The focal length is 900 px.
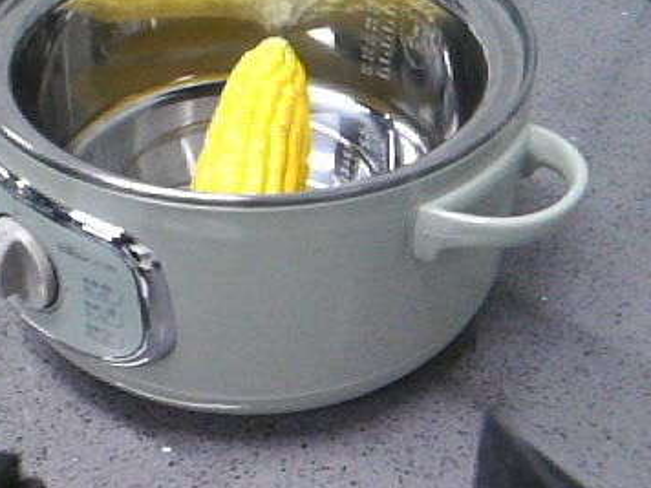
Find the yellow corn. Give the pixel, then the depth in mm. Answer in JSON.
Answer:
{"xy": [260, 119], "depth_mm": 405}

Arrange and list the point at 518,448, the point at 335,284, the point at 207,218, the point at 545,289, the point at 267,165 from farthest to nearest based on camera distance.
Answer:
the point at 545,289
the point at 267,165
the point at 335,284
the point at 207,218
the point at 518,448

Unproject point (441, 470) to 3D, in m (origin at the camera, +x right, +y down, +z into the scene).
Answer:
(0.049, 0.096, 0.385)

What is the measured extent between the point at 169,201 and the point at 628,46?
0.461m

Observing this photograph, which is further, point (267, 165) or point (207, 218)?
point (267, 165)

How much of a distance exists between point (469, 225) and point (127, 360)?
0.138m

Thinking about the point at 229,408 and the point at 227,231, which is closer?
the point at 227,231

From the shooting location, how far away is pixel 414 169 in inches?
12.25

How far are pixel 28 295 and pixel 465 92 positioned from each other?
0.204 metres

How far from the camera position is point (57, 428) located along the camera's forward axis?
15.17 inches

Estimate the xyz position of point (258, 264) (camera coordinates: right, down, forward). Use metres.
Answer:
(-0.023, 0.007, 0.312)

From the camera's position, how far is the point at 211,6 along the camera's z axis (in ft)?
1.549

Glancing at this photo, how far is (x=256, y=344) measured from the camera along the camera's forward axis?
0.338 metres

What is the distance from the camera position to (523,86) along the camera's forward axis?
346 millimetres

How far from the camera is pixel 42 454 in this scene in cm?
37.5

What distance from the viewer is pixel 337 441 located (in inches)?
15.40

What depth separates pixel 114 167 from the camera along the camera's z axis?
44.3 cm
